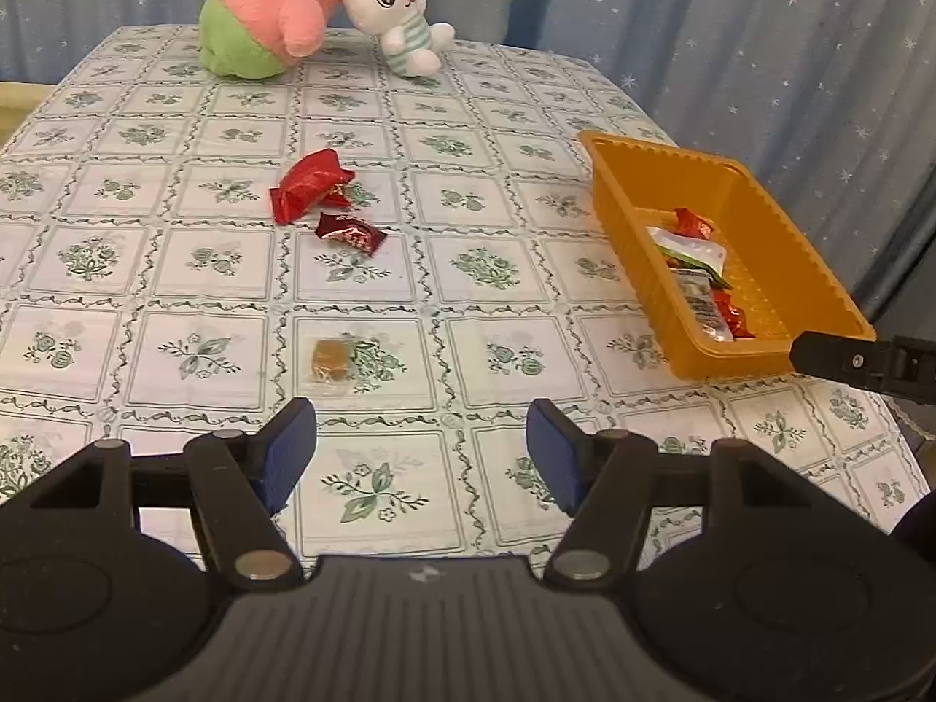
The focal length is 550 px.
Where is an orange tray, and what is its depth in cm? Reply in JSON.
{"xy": [614, 181], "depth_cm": 42.7}
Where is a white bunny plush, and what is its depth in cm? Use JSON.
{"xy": [391, 9], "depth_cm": 58.8}
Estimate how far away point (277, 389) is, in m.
0.305
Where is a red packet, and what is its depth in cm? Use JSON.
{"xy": [309, 182], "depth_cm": 40.8}
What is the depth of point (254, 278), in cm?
36.6
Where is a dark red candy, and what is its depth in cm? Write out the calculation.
Position in the image: (351, 233)
Endpoints: (318, 220), (381, 244)
Span in pixels = sqrt((381 - 318)^2 + (244 - 220)^2) = 67 px
Real span ≈ 5.1 cm
Distance from the camera = focal length * real span / span in pixels = 550 * 5.1 / 67 = 41.9 cm
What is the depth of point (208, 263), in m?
0.369
